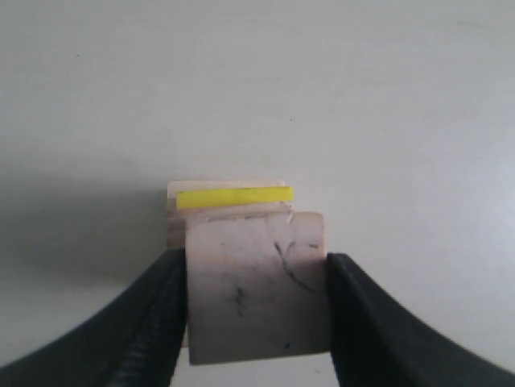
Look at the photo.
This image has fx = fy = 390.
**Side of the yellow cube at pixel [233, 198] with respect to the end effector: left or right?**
I'm going with left.

